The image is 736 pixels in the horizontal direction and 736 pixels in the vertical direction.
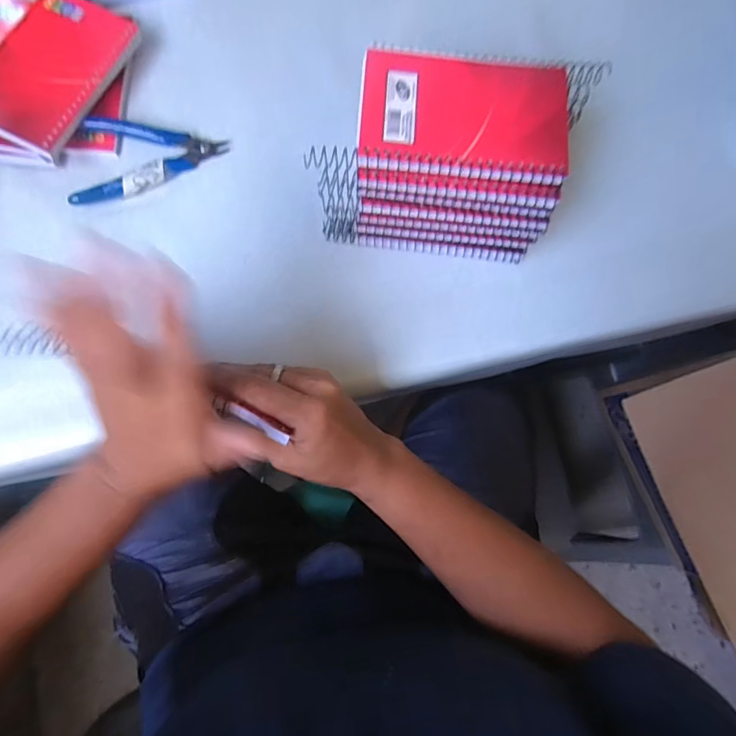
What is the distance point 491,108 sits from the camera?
29.7 centimetres

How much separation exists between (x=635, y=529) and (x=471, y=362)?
0.68 m

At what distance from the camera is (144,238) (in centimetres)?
34.6

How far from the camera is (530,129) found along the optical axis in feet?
0.97

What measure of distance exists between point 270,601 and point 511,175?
0.38 meters

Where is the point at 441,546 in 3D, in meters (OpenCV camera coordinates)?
(0.047, 0.117, 0.308)

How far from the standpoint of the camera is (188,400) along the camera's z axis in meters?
0.22

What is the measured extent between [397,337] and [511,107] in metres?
0.17

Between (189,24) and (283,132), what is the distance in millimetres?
135

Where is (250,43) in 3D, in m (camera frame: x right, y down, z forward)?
(-0.102, -0.279, 0.388)

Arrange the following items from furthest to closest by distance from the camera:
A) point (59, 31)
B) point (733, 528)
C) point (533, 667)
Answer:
point (733, 528) > point (59, 31) > point (533, 667)

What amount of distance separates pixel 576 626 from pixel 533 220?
0.862ft

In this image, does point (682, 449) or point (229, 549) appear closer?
point (229, 549)

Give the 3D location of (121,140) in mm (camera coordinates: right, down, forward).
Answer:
(-200, -183, 356)

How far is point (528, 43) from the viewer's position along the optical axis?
1.380 feet

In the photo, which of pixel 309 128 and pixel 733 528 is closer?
pixel 309 128

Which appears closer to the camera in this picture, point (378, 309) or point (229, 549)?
point (378, 309)

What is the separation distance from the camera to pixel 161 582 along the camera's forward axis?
42.8 cm

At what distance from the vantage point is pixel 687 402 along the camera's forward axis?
0.51 m

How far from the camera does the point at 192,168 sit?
36.0cm

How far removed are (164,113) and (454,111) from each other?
9.38 inches

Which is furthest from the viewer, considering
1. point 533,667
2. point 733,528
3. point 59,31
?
point 733,528

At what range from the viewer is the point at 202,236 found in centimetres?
35.3
